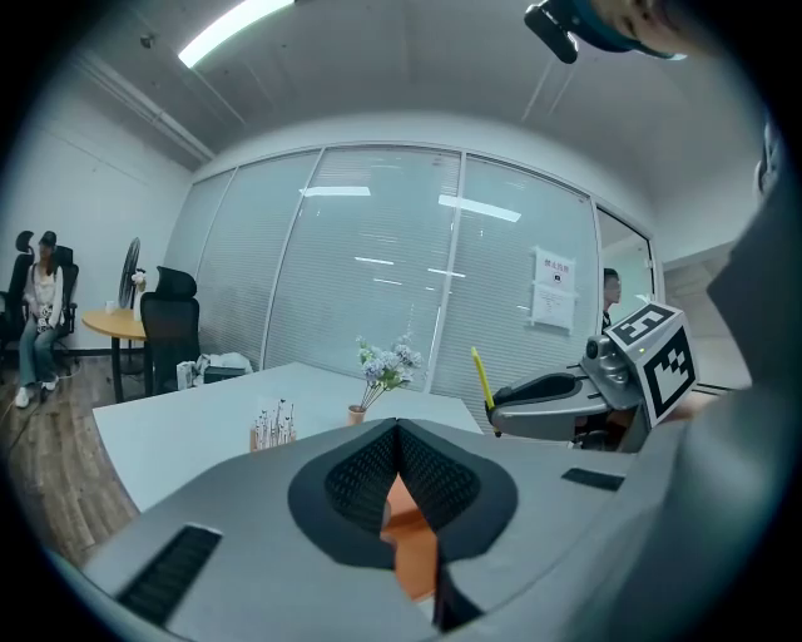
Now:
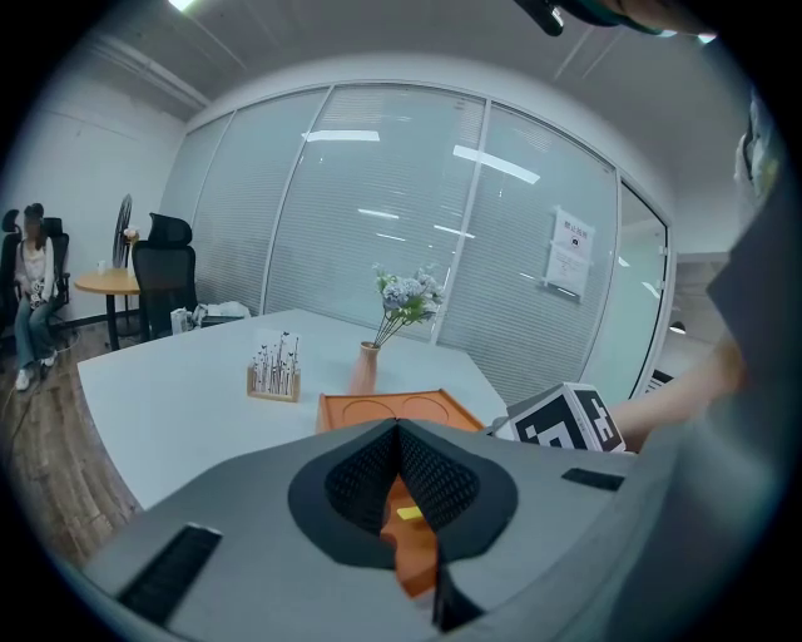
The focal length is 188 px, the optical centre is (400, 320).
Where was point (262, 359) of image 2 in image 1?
[262, 422]
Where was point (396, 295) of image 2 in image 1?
[373, 370]
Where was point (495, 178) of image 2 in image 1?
[476, 220]
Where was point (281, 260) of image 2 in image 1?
[281, 310]
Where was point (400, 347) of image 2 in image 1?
[391, 400]
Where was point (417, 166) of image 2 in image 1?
[404, 219]
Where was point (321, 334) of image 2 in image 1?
[318, 385]
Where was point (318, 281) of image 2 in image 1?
[316, 331]
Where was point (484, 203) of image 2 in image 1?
[468, 249]
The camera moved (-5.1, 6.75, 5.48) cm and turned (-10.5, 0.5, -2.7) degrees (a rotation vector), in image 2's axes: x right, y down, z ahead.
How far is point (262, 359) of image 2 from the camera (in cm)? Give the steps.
Match in image 1: (262, 422)
Lens distortion: too large to triangulate
Depth ≈ 31.8 cm
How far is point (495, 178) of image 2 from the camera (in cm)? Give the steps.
Match in image 1: (476, 220)
Lens distortion: too large to triangulate
Depth ≈ 87.7 cm
